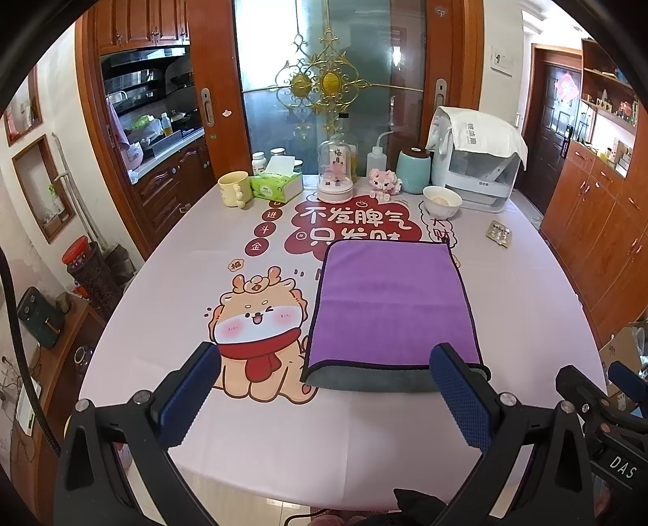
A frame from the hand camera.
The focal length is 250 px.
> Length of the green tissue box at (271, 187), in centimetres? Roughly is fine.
16 centimetres
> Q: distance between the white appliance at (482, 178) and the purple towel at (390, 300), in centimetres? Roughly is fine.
50 centimetres
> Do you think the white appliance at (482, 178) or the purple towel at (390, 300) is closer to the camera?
the purple towel
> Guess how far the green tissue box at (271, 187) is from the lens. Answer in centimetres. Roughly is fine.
67 centimetres
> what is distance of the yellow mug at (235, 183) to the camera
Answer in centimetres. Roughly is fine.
64 centimetres
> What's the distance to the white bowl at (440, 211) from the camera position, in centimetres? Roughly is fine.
59 centimetres
